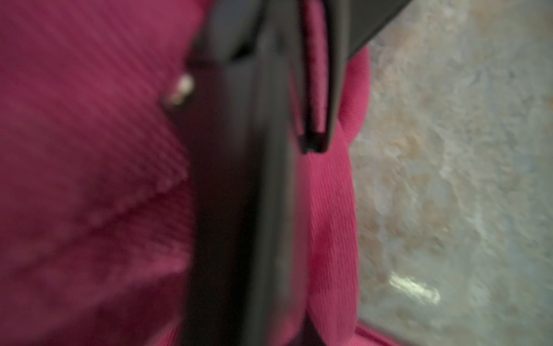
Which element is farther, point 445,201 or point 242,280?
point 445,201

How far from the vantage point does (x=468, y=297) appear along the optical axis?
0.09 m

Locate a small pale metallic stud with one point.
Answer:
[181,89]

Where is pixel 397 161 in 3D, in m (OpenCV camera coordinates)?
(0.065, -0.005, 0.094)

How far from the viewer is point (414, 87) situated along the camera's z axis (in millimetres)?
91

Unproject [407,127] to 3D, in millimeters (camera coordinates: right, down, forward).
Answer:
(68, -20, 92)

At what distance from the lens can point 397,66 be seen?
0.09 metres

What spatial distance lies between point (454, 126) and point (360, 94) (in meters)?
0.04

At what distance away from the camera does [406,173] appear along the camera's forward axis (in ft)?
0.30

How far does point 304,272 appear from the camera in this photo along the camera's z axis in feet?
0.22

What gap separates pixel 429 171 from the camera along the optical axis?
0.295 ft

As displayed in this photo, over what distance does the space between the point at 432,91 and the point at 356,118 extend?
35 millimetres

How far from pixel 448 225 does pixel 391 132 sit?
0.153 feet

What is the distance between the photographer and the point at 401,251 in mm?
94

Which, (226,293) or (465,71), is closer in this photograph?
(226,293)

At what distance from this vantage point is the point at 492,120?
3.25 inches

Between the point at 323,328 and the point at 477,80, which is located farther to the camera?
the point at 477,80

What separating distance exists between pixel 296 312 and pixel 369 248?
0.06 meters
